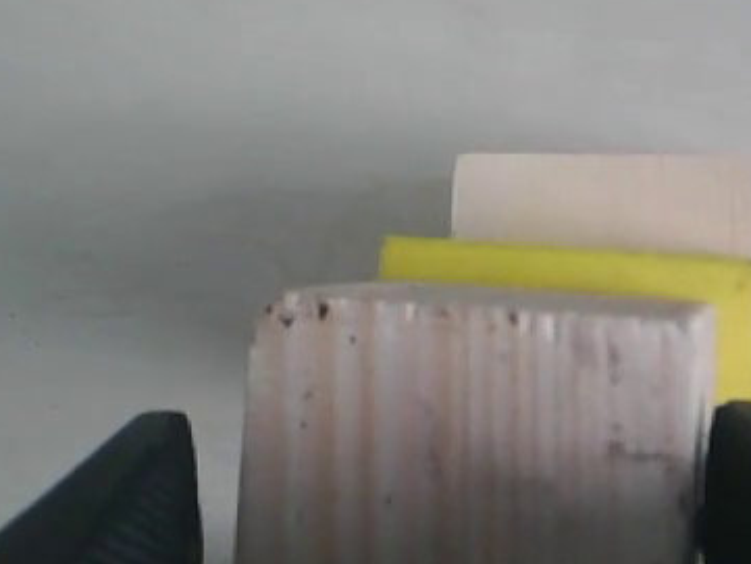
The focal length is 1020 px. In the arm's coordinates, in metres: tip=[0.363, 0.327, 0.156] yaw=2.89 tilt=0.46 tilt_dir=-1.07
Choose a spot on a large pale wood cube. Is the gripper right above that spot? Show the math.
Large pale wood cube: at (467, 558)
Spot straight below the gripper: (450, 485)
Error right in the picture ≈ 0.007 m
Error up in the picture ≈ -0.002 m
Picture right, in the arm's axes = (cos(yaw), sin(yaw)) = (cos(2.89), sin(2.89)) = (-0.969, 0.249)
Picture up, in the arm's axes = (-sin(yaw), cos(yaw)) = (-0.249, -0.969)
Move = error right · picture right + error up · picture up = 0.007 · (-0.969, 0.249) + (-0.002) · (-0.249, -0.969) = (-0.006, 0.004) m
Goal = tip + move = (0.363, 0.327) + (-0.006, 0.004) = (0.357, 0.331) m
Distance to move = √((-0.006)² + 0.004²) = 0.007 m
Lined up (within 0.02 m)? 0.007 < 0.02, so yes
